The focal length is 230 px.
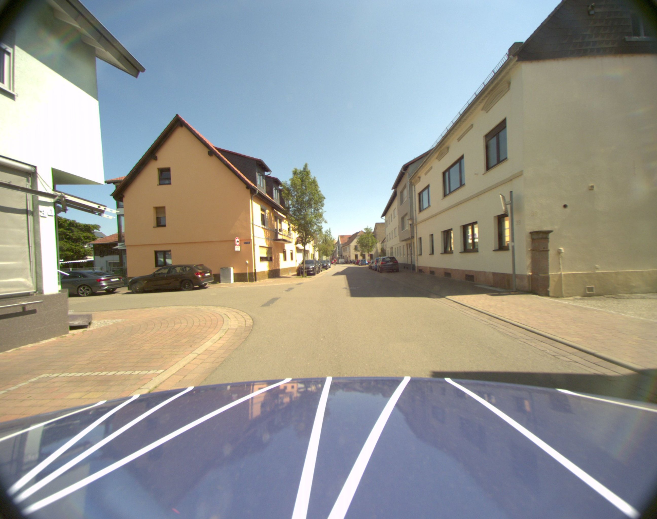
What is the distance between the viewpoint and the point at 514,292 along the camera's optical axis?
669 centimetres

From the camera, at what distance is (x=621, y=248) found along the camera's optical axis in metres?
7.85

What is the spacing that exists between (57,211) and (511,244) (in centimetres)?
1379

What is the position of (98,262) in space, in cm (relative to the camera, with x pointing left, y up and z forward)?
(2476, -8, 2474)

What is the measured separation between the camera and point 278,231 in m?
22.3

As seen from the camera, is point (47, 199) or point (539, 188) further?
point (539, 188)

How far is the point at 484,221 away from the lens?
10.4 meters

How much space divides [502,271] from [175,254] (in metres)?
19.3

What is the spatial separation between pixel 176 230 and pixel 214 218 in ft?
9.39

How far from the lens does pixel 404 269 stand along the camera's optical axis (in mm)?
17895

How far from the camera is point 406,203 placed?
868 inches

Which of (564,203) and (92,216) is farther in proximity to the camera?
(564,203)

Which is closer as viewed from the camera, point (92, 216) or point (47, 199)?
point (47, 199)

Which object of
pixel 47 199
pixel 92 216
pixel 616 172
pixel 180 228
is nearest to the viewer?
pixel 47 199

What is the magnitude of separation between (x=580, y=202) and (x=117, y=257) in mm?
35777

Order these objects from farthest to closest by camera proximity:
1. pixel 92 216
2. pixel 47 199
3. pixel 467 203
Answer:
pixel 467 203, pixel 92 216, pixel 47 199

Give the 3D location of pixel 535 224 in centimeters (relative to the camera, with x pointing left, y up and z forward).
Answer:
(-696, 128, 780)

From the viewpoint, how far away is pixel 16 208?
14.7 feet

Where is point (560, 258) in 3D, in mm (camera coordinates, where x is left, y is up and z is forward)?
(-7907, 113, 7927)

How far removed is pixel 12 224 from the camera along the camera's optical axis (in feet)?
14.5

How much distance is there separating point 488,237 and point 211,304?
1199 cm

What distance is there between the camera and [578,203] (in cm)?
786

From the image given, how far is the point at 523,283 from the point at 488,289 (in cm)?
181
